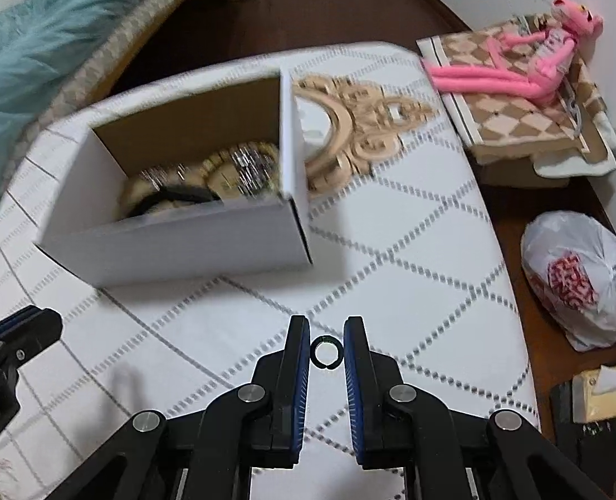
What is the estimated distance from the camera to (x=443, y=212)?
0.224 m

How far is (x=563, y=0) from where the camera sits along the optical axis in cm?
41.5

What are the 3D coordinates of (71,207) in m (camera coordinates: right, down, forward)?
(-0.182, -0.031, 0.216)

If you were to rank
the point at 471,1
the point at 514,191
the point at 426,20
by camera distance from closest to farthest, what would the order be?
the point at 514,191, the point at 471,1, the point at 426,20

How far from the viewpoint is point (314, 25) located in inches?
53.19

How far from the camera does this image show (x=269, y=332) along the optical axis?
202 mm

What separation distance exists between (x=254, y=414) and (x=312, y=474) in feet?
0.398

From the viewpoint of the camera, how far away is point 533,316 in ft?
1.896

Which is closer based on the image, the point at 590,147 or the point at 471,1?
the point at 590,147

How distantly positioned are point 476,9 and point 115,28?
121.5cm

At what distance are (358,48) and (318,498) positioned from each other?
0.428 meters

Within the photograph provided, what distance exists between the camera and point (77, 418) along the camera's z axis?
187 millimetres

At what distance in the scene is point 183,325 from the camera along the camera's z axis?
21.3cm

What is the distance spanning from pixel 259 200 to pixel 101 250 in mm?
113

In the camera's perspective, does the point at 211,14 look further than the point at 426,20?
Yes

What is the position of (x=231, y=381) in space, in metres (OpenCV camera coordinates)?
(-0.046, 0.078, 0.191)

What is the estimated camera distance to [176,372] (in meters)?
0.198

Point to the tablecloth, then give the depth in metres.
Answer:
(412, 251), 0.214 metres
